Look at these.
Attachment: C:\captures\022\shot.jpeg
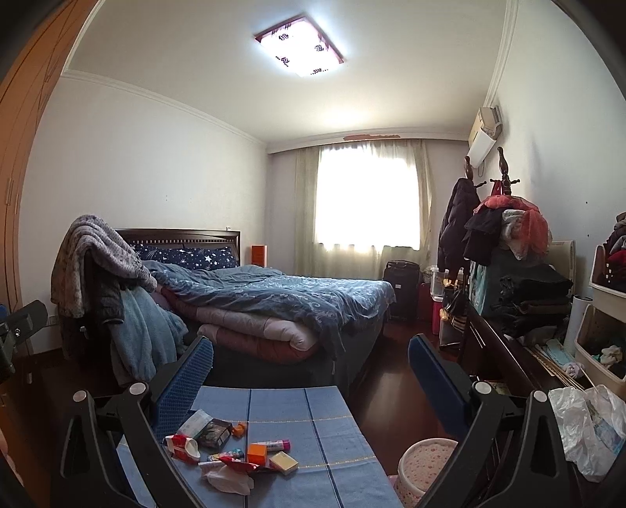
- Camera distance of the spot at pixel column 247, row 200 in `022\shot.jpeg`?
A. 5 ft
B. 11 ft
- B
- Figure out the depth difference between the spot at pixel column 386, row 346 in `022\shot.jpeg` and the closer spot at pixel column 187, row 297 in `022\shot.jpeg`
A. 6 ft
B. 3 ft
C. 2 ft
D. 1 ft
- B
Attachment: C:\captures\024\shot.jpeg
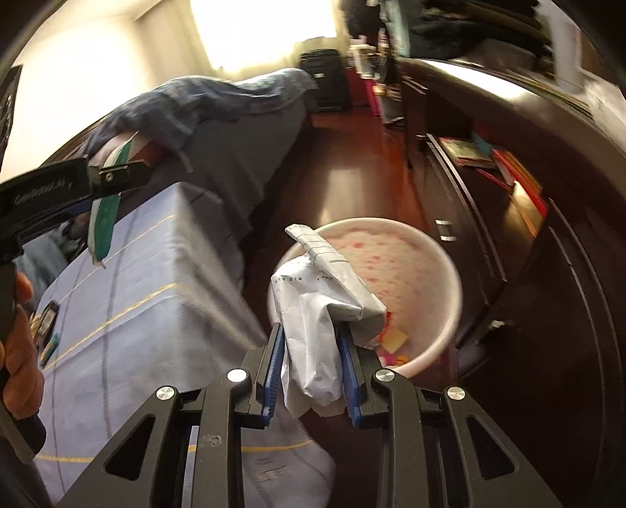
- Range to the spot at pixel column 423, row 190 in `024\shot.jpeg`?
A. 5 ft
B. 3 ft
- B
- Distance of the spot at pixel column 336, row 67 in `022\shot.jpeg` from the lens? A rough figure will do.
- 5 ft
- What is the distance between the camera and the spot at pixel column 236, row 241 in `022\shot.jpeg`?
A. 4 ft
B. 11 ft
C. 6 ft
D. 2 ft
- B
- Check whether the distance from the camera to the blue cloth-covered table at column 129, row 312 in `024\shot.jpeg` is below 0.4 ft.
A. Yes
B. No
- B
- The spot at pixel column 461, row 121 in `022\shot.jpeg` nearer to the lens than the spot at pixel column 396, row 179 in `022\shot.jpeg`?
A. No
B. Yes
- B
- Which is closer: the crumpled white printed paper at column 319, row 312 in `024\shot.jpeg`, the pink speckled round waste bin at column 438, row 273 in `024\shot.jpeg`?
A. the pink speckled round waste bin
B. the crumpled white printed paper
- B
